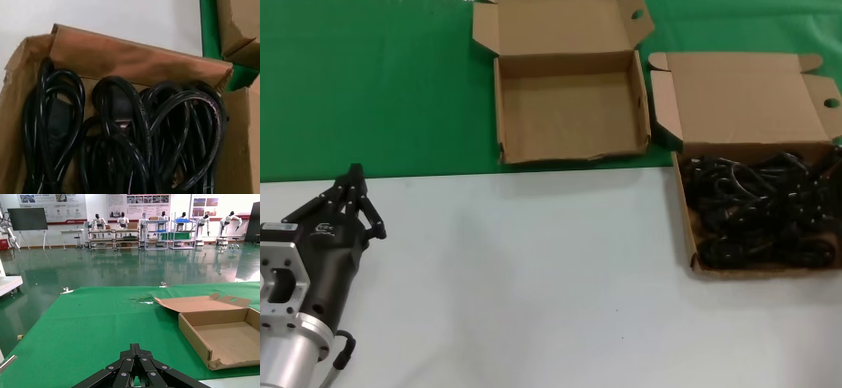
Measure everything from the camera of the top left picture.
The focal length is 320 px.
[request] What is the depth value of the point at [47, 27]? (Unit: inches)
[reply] approx. 12.1 inches
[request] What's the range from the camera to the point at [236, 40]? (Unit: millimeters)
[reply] approx. 344 millimeters
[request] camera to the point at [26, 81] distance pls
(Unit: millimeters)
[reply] approx. 265 millimeters
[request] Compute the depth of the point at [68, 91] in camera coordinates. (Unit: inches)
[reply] approx. 10.9 inches
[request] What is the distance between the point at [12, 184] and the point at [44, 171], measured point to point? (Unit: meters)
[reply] approx. 0.031 meters
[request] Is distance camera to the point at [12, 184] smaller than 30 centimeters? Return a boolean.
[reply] true
